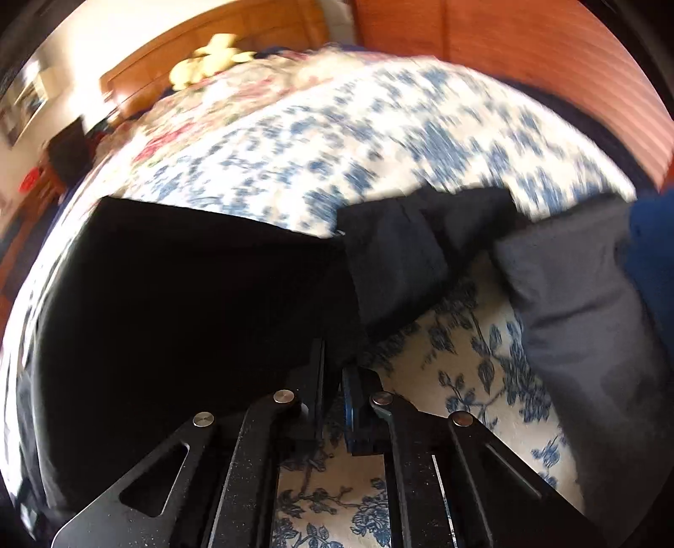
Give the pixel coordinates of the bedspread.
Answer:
[459,358]

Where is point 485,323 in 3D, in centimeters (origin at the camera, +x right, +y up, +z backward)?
(9.3, -2.6, -13.3)

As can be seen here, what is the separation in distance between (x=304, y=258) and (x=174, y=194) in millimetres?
298

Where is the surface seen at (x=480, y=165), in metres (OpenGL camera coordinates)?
(0.142, 0.108, -0.197)

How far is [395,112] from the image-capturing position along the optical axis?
280 mm

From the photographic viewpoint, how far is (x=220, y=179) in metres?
0.30

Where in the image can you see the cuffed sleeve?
(404, 256)

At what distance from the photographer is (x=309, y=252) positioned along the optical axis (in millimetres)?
144

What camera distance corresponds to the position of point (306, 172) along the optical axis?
253 mm

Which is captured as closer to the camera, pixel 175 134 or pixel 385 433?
pixel 385 433

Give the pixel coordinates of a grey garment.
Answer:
[568,295]

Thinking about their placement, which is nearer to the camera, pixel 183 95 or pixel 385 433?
pixel 385 433

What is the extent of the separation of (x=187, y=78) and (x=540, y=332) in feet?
5.05

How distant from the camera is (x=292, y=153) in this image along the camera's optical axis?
0.28 m

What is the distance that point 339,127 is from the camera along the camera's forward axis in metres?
0.30

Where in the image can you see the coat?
(176, 295)

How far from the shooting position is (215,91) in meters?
0.82

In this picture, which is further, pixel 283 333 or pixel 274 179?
pixel 274 179

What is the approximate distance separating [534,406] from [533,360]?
2.9cm

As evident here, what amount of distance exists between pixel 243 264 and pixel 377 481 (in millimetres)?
133

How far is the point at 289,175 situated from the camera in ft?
0.84
